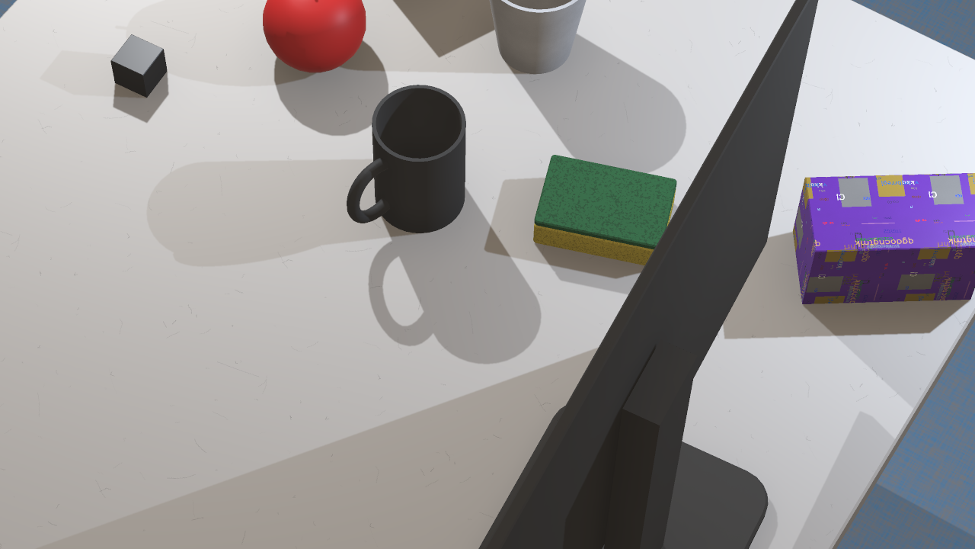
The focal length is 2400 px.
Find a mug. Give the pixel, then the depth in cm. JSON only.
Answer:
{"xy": [412, 181], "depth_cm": 179.2}

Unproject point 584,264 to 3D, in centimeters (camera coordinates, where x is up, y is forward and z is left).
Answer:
(0.8, 184.0, -7.5)

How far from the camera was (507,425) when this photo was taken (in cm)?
176.5

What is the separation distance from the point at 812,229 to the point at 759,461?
0.176 m

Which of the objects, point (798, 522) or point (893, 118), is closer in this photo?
point (798, 522)

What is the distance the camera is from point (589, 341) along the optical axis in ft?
5.918

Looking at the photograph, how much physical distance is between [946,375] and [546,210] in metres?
1.045

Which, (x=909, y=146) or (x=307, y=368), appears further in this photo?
(x=909, y=146)

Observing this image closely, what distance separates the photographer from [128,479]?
1737 mm

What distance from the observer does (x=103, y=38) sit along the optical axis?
1947 millimetres

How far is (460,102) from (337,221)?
14.8 cm

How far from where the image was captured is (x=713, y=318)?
166.5 cm

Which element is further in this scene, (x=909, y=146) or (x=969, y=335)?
(x=969, y=335)

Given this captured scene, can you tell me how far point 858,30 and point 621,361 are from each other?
66.2 cm

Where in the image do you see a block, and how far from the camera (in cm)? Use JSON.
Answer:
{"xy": [139, 65], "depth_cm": 189.5}

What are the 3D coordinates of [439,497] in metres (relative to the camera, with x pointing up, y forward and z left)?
(-0.161, 1.733, 0.034)

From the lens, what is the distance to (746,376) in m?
1.790

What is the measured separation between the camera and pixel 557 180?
1.842m

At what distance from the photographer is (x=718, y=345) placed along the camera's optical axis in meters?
1.804
